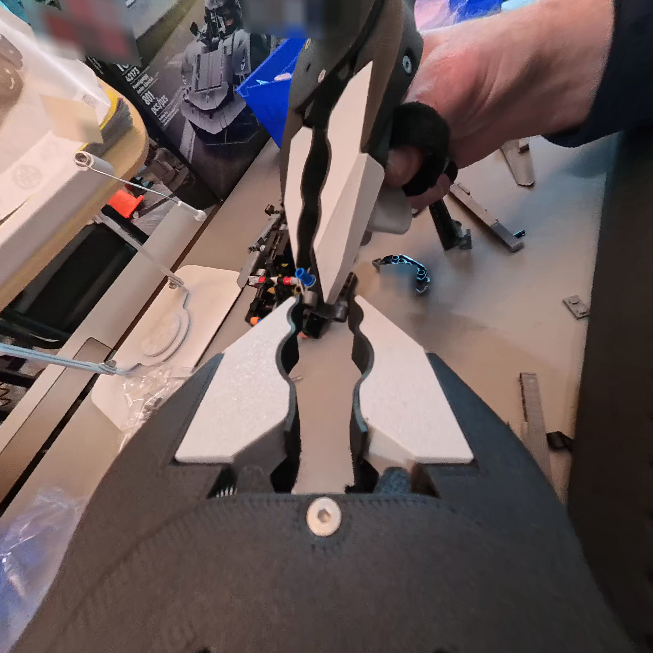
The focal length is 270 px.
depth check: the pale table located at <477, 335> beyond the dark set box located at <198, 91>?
no
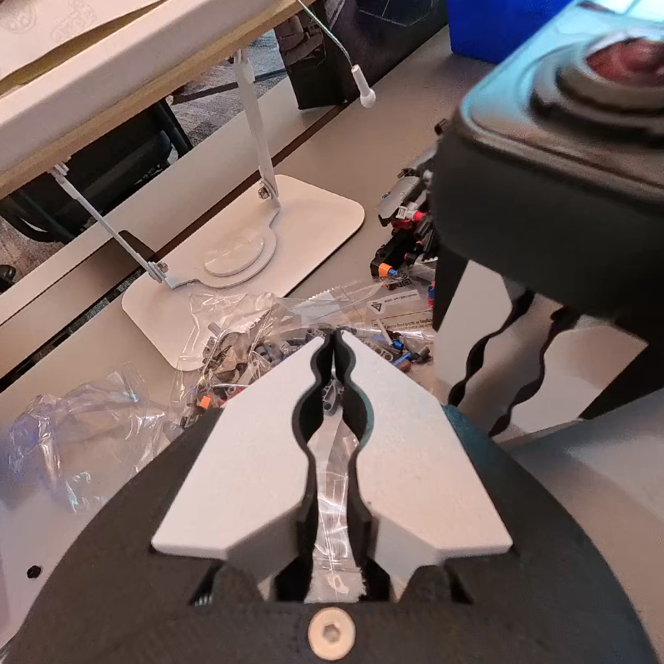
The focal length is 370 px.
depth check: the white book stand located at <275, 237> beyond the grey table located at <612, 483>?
yes
